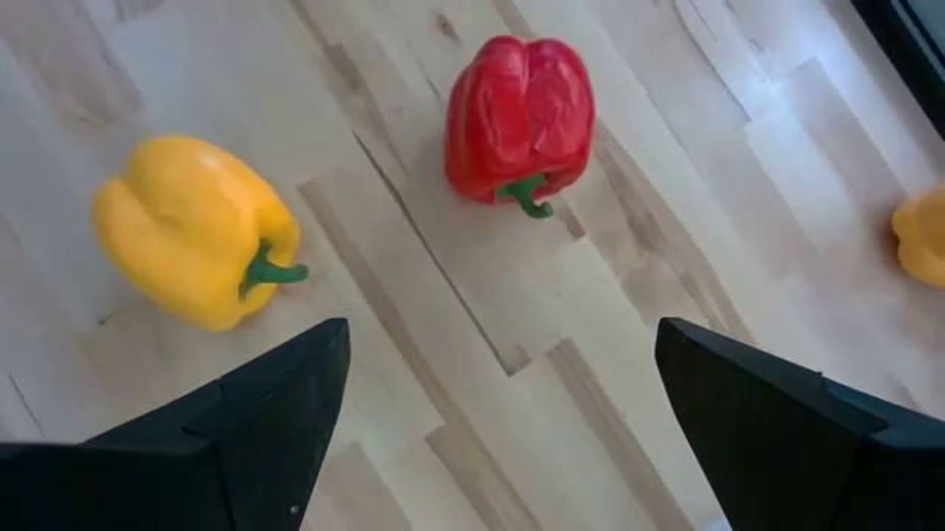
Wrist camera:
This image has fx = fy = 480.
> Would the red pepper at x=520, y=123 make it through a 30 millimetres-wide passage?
No.
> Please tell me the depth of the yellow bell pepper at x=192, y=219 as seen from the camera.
About 19.2 centimetres.
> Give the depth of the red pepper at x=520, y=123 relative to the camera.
About 22.0 centimetres.
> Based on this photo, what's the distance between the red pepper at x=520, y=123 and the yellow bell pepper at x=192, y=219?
About 14.5 centimetres.
